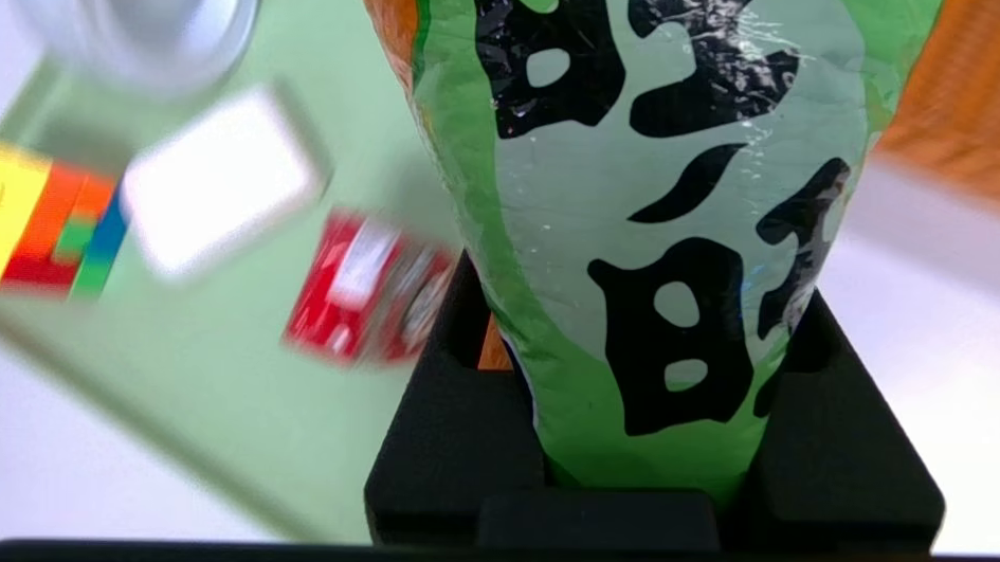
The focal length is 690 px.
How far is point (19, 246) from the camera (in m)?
0.291
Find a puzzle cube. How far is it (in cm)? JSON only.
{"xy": [18, 227], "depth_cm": 29.1}
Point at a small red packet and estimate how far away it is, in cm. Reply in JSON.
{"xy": [370, 298], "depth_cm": 23.2}
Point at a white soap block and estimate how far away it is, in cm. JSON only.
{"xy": [230, 177], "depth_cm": 31.2}
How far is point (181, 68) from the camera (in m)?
0.331
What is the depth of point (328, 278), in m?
0.228
